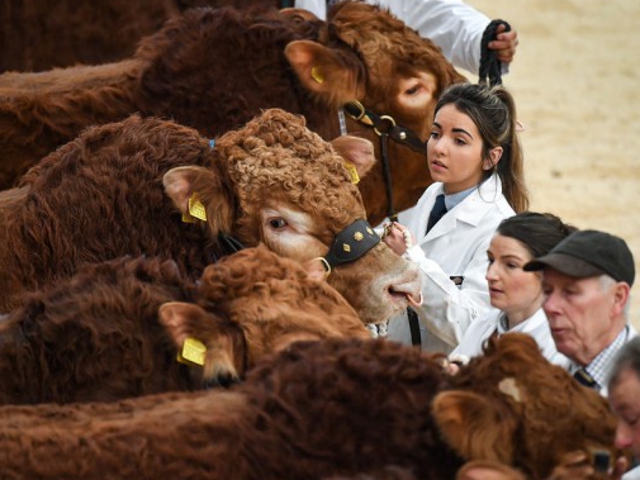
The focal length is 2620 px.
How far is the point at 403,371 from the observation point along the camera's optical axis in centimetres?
650

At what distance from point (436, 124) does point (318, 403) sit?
12.5 ft

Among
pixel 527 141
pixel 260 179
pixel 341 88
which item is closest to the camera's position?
pixel 260 179

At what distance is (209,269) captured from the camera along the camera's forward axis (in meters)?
7.54

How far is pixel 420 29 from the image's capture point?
13381 millimetres

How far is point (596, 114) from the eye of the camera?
2308 centimetres

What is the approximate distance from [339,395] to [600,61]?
19.7 meters

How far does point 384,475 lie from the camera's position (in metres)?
6.03

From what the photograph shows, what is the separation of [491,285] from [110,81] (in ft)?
12.2

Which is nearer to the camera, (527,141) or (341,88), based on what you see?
(341,88)

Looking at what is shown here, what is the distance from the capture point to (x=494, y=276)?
8.28 meters

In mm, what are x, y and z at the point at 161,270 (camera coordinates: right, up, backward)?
(-473, -91, -7816)

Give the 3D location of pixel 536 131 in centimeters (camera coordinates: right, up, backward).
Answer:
(185, 93, -2228)

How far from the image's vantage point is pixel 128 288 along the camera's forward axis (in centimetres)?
756

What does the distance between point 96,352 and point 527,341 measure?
1.44m

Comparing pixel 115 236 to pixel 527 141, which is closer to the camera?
pixel 115 236

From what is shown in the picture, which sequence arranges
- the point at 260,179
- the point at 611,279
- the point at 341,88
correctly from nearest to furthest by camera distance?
the point at 611,279 < the point at 260,179 < the point at 341,88

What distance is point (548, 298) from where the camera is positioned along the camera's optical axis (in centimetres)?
731

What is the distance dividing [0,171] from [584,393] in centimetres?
537

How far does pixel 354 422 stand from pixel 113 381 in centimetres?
126

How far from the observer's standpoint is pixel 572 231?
8.61m

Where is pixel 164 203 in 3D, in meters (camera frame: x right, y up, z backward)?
(-0.54, 0.13, -9.04)

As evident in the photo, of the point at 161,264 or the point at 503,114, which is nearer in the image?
the point at 161,264
